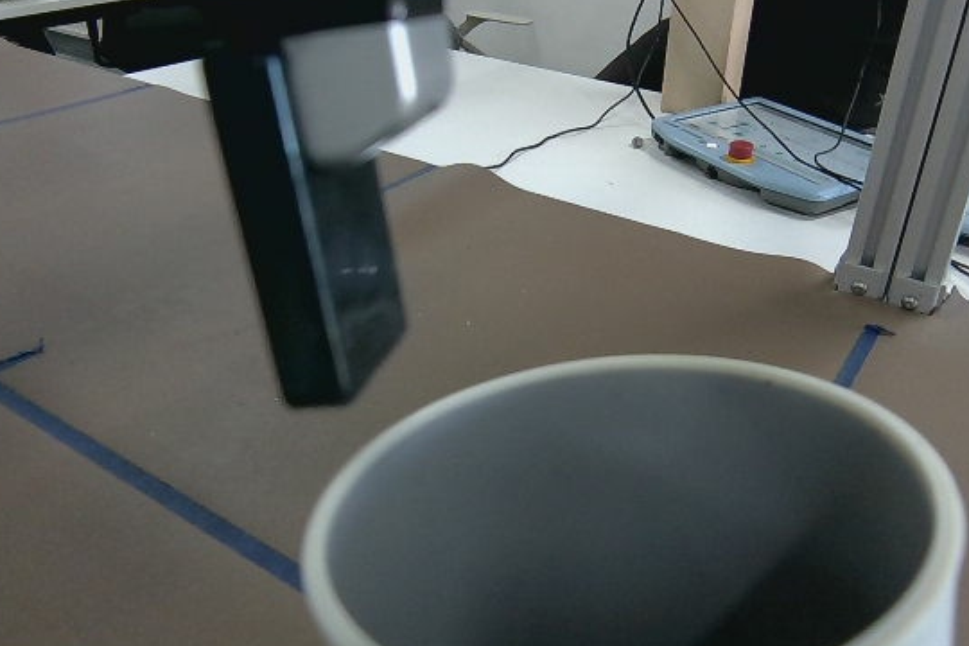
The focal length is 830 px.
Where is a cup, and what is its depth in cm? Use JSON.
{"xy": [652, 539], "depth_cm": 14.6}
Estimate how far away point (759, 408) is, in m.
0.135
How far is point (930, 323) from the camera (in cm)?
54.0
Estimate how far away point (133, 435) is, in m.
0.419
